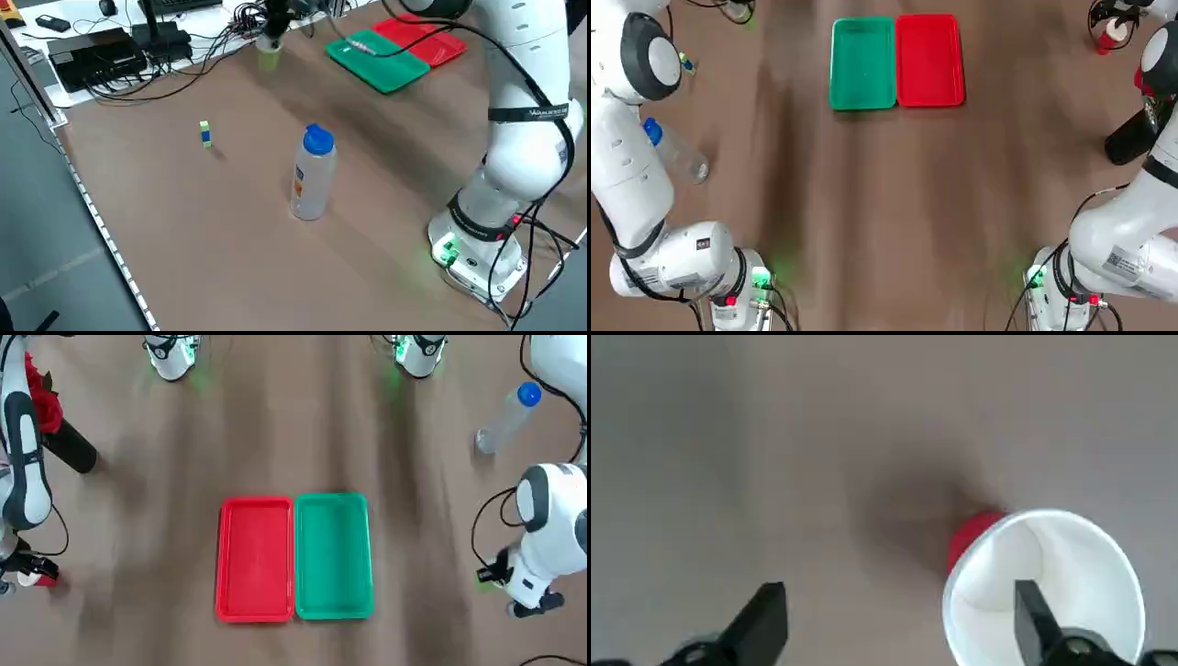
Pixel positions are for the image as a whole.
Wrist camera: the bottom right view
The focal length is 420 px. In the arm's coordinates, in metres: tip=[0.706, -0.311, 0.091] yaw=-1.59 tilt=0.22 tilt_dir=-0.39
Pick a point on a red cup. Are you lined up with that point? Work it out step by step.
Red cup: pixel (1090, 577)
Spot straight below the gripper: (901, 552)
Gap right in the image ≈ 0.086 m
Gap up in the image ≈ -0.006 m
Image right, in the arm's axes = (cos(yaw), sin(yaw)) = (cos(-1.59), sin(-1.59)) = (-0.019, -1.000)
Image up, in the arm's axes = (-sin(yaw), cos(yaw)) = (1.000, -0.019)
Move = gap right × image right + gap up × image up = 0.086 × (-0.019, -1.000) + (-0.006) × (1.000, -0.019) = (-0.008, -0.086) m
Target = tip + move = (0.706, -0.311) + (-0.008, -0.086) = (0.698, -0.397) m
Distance to move = √((-0.008)² + (-0.086)²) = 0.086 m
Lined up (within 0.02 m)? 0.086 ≥ 0.02, so no
